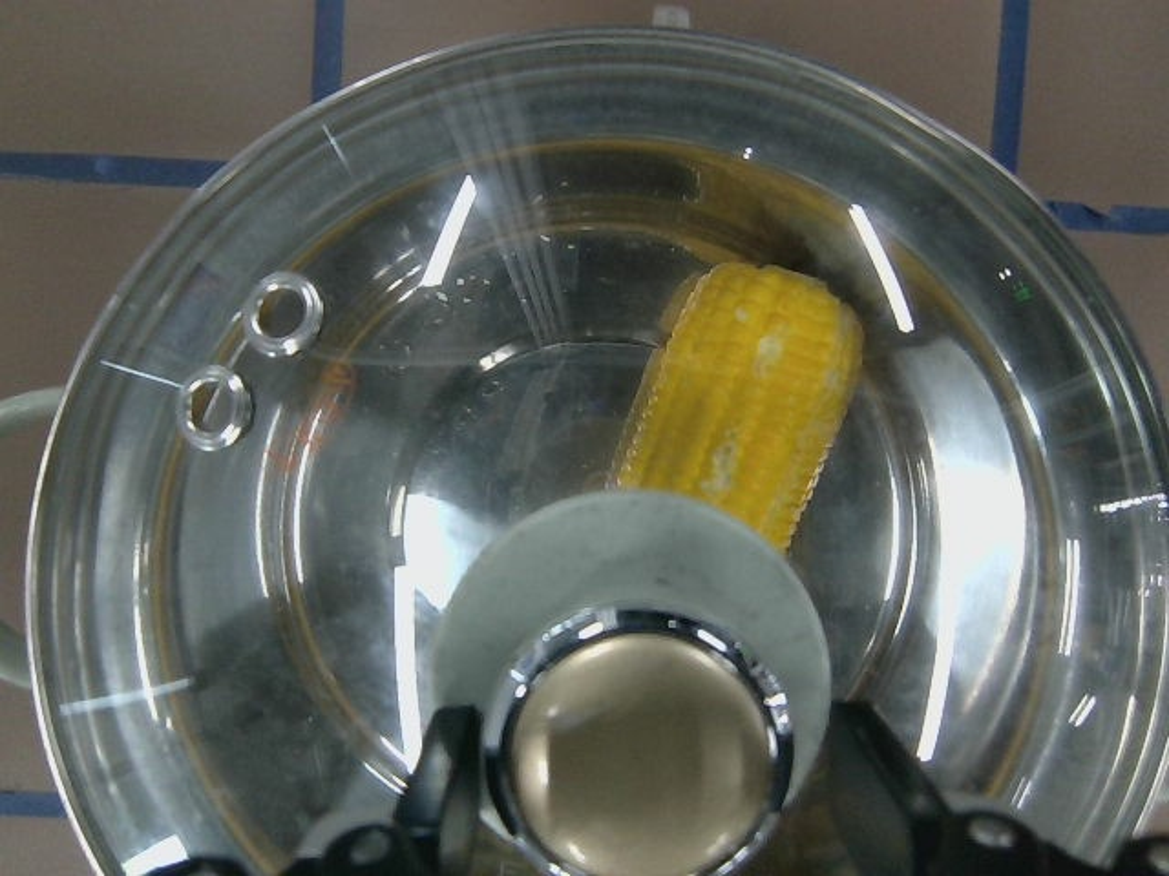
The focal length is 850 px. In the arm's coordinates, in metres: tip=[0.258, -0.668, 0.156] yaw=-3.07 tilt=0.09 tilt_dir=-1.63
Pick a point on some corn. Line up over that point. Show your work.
Corn: at (740, 406)
Going straight down, the gripper lands at: (650, 743)
Gap right in the image ≈ 0.028 m
Gap up in the image ≈ 0.064 m
Image right, in the arm's axes = (cos(yaw), sin(yaw)) = (cos(-3.07), sin(-3.07)) = (-0.997, -0.072)
Image up, in the arm's axes = (-sin(yaw), cos(yaw)) = (0.072, -0.997)
Move = gap right × image right + gap up × image up = 0.028 × (-0.997, -0.072) + 0.064 × (0.072, -0.997) = (-0.023, -0.066) m
Target = tip + move = (0.258, -0.668) + (-0.023, -0.066) = (0.235, -0.734) m
Length of the move = √((-0.023)² + (-0.066)²) = 0.070 m
Lined up to begin with (within 0.02 m)? 0.070 ≥ 0.02, so no
